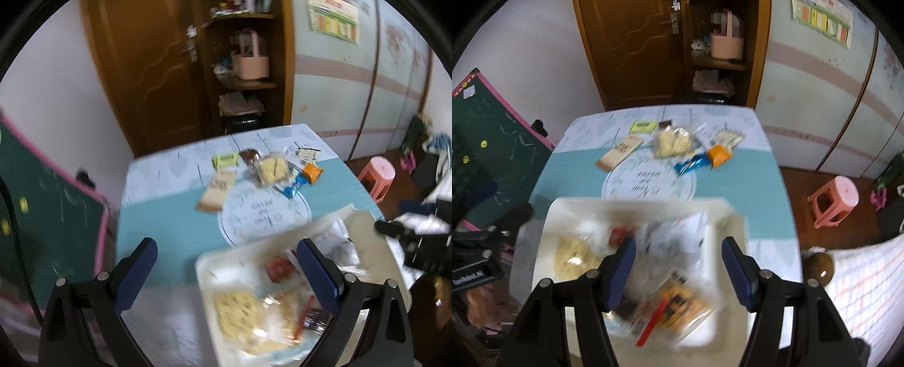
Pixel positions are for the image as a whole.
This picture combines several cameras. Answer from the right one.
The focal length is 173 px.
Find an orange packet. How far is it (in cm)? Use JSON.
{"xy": [718, 153], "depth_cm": 35.6}
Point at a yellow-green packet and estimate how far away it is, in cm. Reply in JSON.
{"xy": [644, 127], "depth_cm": 43.7}
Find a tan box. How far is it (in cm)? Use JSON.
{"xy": [620, 153], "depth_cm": 39.5}
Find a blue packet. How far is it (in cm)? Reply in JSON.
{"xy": [692, 165], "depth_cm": 35.5}
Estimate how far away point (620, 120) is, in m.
0.494
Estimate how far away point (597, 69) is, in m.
1.143
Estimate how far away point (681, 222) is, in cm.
24.7
